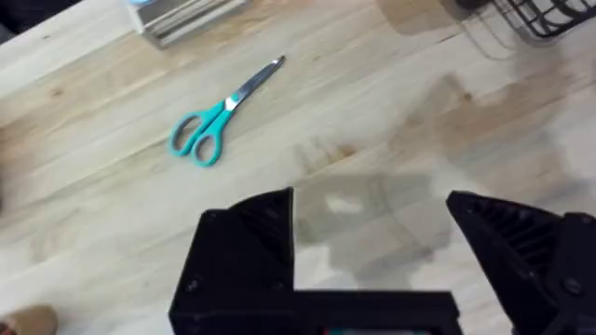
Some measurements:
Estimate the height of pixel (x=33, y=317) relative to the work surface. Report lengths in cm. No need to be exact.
3
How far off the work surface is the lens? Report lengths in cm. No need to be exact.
46
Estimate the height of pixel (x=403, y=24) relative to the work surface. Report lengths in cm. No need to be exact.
0
